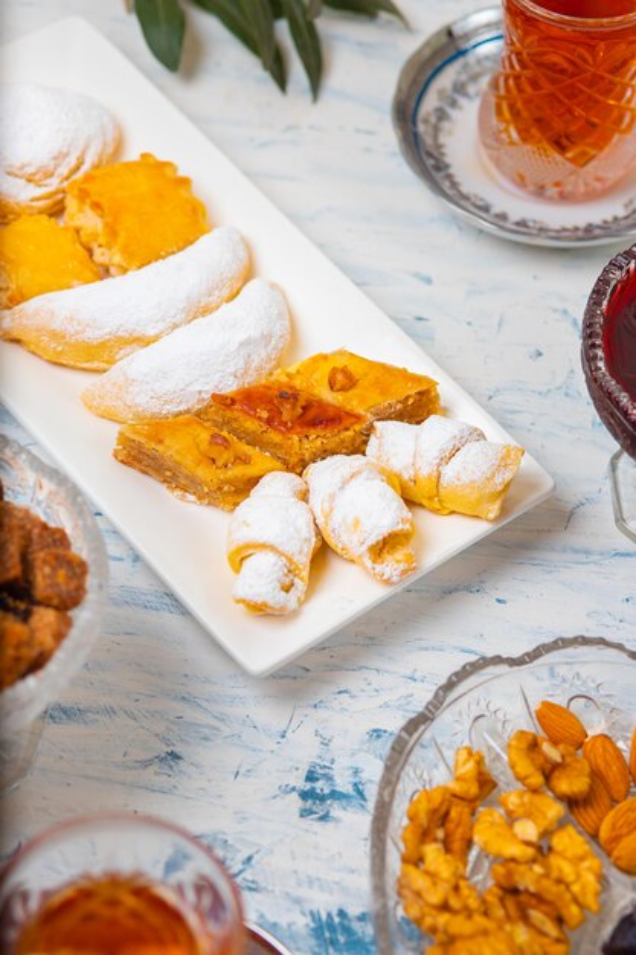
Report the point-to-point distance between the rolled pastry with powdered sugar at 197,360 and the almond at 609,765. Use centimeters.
24.2 cm.
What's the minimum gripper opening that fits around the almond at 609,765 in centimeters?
1.2 cm.
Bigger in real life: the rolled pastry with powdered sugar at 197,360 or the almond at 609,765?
The rolled pastry with powdered sugar.
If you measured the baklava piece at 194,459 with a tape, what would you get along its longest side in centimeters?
6.8 cm.
